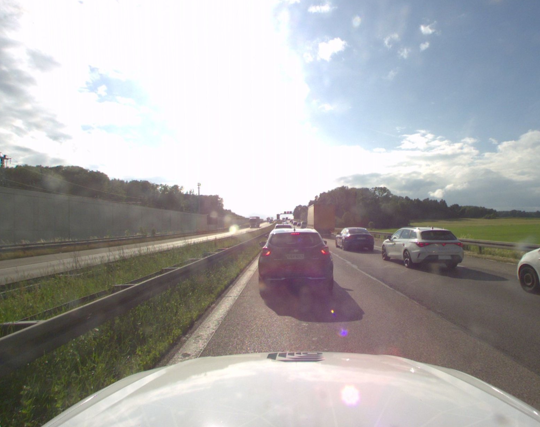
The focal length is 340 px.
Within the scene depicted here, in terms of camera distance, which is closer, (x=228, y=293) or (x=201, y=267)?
(x=228, y=293)

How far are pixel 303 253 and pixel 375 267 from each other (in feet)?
17.1

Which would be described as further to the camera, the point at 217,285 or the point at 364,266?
the point at 364,266

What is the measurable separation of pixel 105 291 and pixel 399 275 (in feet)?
25.7

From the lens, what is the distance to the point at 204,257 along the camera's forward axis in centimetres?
951

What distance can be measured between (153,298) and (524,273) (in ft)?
25.6

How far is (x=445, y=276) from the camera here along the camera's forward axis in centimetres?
943

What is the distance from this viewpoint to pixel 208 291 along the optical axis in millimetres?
7662

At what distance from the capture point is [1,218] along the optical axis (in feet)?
103

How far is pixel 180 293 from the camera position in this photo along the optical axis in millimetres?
6215

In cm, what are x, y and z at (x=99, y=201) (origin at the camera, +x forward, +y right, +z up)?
(4727, -2278, 149)

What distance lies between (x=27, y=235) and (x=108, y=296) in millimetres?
36906

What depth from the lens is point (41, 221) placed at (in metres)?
36.1

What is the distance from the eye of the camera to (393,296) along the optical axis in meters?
6.96

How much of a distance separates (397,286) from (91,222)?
45.2 metres

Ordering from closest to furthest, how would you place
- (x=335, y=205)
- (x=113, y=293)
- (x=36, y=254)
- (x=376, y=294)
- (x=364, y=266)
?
1. (x=113, y=293)
2. (x=376, y=294)
3. (x=364, y=266)
4. (x=36, y=254)
5. (x=335, y=205)

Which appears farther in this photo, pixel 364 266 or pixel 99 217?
pixel 99 217

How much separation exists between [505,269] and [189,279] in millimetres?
10123

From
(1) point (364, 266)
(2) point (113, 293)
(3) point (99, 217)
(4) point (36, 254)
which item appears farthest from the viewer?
(3) point (99, 217)

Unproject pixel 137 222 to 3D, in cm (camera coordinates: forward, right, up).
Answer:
(5875, -2209, -161)

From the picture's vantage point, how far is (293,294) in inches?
290

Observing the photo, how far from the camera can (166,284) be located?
6.06 meters

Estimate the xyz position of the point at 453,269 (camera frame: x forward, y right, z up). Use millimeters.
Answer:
(10725, 6027, -1822)
